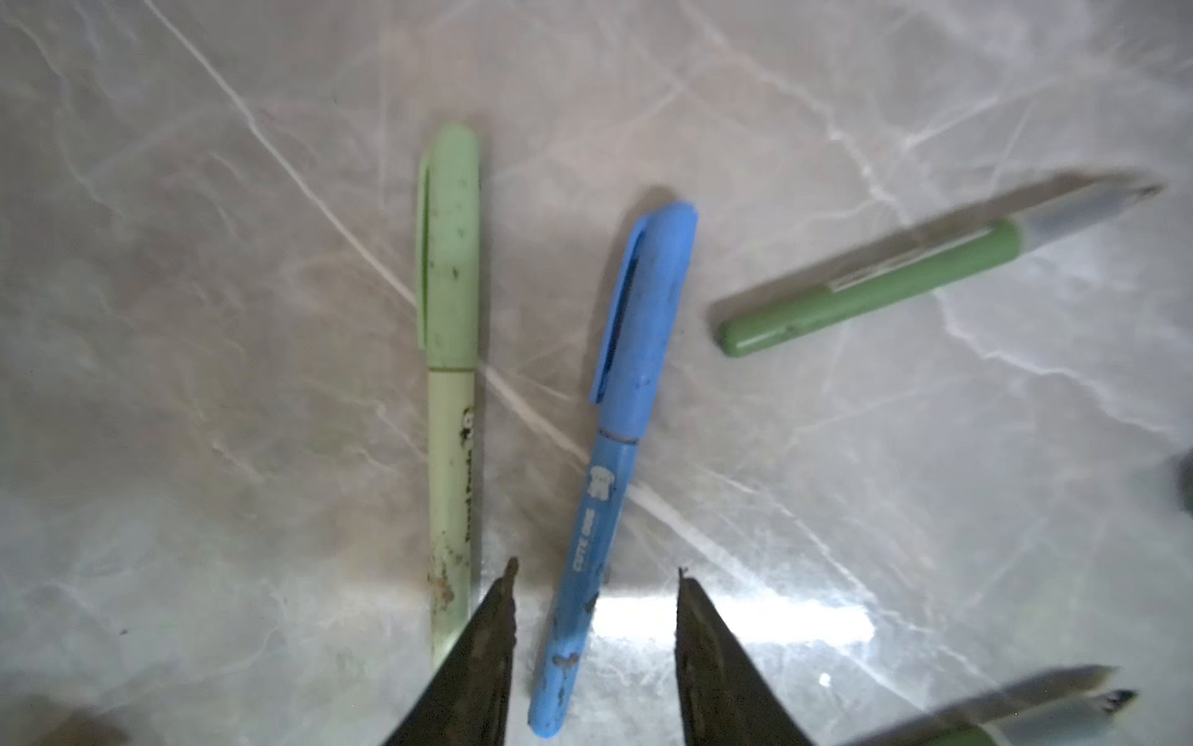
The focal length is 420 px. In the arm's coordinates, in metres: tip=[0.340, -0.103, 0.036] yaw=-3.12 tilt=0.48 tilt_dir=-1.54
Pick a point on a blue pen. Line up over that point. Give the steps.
Blue pen: pixel (609, 465)
Where the gripper would land: (591, 574)
Offset right in the image ≈ 0.006 m
Offset up in the image ≈ 0.027 m
Image right, in the arm's axes = (cos(yaw), sin(yaw)) = (cos(-3.12), sin(-3.12)) = (-1.000, -0.022)
Image up, in the arm's axes = (-sin(yaw), cos(yaw)) = (0.022, -1.000)
Move = offset right · image right + offset up · image up = 0.006 · (-1.000, -0.022) + 0.027 · (0.022, -1.000) = (-0.005, -0.027) m
Target = tip + move = (0.340, -0.103) + (-0.005, -0.027) = (0.335, -0.130) m
Distance to move = √((-0.005)² + (-0.027)²) = 0.027 m
Lined up already (within 0.02 m)? 0.027 ≥ 0.02, so no
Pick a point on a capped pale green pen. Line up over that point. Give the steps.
Capped pale green pen: pixel (452, 387)
Where the gripper would land: (591, 574)
Offset right in the image ≈ -0.035 m
Offset up in the image ≈ 0.047 m
Image right, in the arm's axes = (cos(yaw), sin(yaw)) = (cos(-3.12), sin(-3.12)) = (-1.000, -0.022)
Image up, in the arm's axes = (-sin(yaw), cos(yaw)) = (0.022, -1.000)
Move = offset right · image right + offset up · image up = -0.035 · (-1.000, -0.022) + 0.047 · (0.022, -1.000) = (0.036, -0.046) m
Target = tip + move = (0.340, -0.103) + (0.036, -0.046) = (0.376, -0.149) m
Distance to move = √(0.036² + (-0.046)²) = 0.058 m
Lined up already (within 0.02 m)? 0.058 ≥ 0.02, so no
